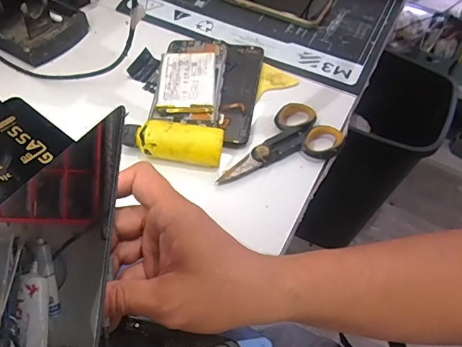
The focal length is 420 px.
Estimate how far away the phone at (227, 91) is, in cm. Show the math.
Opposite edges: (248, 45), (229, 146)
Actual size parallel to the image plane ≈ 11.6 cm
Size in the image = √((248 − 229)² + (146 − 45)²) = 103 px
Distance from the camera = focal length × actual size ÷ size in the image = 420 × 11.6 ÷ 103 = 47.3 cm
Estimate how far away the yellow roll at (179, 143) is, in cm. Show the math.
Opposite edges: (136, 136), (222, 149)
Actual size parallel to the image plane ≈ 8.4 cm
Size in the image = √((222 − 136)² + (149 − 136)²) = 87 px
Distance from the camera = focal length × actual size ÷ size in the image = 420 × 8.4 ÷ 87 = 40.6 cm
